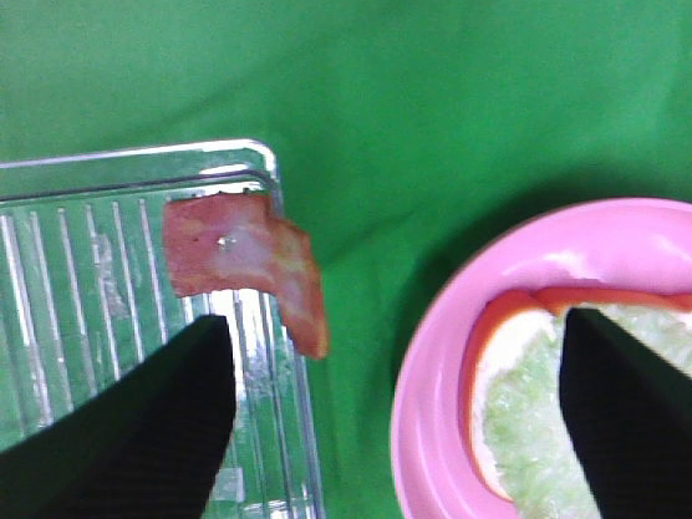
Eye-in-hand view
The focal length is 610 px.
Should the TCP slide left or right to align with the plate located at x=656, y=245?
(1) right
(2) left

(1)

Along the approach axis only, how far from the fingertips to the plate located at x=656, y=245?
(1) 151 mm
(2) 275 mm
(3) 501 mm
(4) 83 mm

(1)

